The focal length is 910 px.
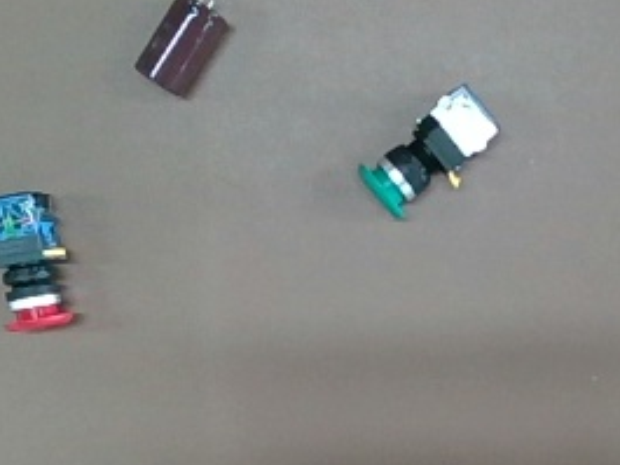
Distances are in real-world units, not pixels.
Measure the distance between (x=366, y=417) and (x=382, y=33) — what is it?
0.228 m

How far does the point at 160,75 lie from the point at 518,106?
204mm

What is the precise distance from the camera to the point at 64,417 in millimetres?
569

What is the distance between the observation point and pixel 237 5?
21.35 inches

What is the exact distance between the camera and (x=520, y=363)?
0.534m

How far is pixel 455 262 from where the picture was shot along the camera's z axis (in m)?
0.536

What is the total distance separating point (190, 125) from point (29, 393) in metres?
0.194

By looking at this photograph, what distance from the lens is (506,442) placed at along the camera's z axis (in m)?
0.538

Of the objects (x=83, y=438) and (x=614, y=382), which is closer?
(x=614, y=382)

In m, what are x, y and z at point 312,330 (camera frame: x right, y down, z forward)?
(0.002, 0.060, 0.548)

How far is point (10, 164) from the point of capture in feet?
1.850

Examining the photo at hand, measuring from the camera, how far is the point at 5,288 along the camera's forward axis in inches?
22.36

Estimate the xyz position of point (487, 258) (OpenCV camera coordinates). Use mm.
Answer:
(106, 16, 533)

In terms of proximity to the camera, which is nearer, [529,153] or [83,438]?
[529,153]

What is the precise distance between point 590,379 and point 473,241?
0.362ft

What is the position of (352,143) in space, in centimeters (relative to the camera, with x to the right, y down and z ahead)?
(2.6, -5.1, 53.9)

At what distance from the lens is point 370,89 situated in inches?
21.09

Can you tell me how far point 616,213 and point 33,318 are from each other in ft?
1.134

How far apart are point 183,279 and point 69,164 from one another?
0.311 feet

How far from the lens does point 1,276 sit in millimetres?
568
